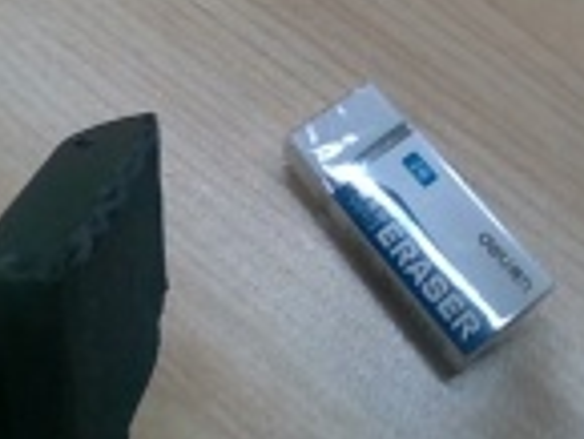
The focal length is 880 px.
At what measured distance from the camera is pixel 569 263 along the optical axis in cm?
14.0

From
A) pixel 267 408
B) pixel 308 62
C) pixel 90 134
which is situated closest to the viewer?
pixel 90 134

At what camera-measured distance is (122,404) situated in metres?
0.084

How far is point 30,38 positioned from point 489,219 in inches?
3.43

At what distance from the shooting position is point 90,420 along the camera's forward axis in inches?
3.00

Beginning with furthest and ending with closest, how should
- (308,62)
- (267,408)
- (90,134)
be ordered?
(308,62), (267,408), (90,134)

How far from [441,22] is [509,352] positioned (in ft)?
0.197

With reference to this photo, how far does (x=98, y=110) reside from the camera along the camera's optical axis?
0.151 meters

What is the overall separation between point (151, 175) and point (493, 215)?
5.9 centimetres

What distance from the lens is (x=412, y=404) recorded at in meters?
0.133

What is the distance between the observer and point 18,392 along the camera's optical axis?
72 millimetres

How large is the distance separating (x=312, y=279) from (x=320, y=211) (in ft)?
0.038

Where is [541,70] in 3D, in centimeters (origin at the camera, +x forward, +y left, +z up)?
(15.2, -4.5, 2.7)

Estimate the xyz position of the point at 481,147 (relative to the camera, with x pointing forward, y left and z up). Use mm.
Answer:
(147, -32, 12)

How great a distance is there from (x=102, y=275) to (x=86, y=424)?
12mm

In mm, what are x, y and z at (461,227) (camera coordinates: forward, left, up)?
(131, -25, -1)

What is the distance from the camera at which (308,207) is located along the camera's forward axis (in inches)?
5.68

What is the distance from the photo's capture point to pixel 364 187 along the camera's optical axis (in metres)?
0.133

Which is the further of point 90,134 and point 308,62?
point 308,62

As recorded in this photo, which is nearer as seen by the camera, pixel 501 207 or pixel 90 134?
pixel 90 134

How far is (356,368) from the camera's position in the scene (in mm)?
135
